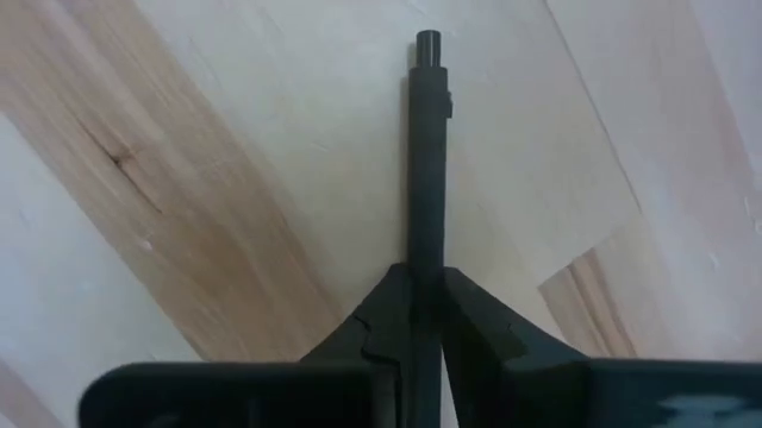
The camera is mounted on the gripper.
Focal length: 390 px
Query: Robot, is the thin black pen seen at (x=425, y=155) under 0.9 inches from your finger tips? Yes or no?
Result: no
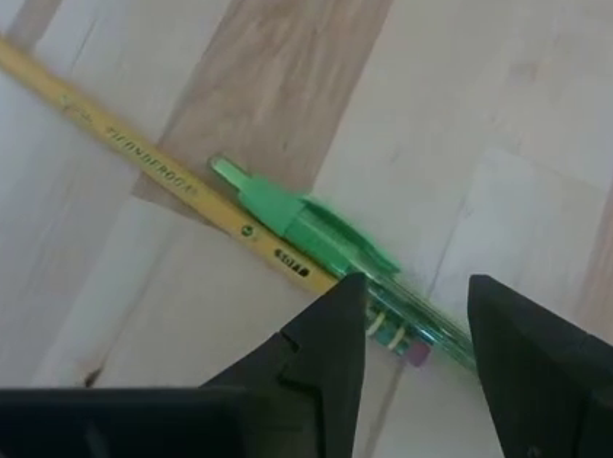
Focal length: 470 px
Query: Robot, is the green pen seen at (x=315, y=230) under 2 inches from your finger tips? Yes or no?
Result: yes
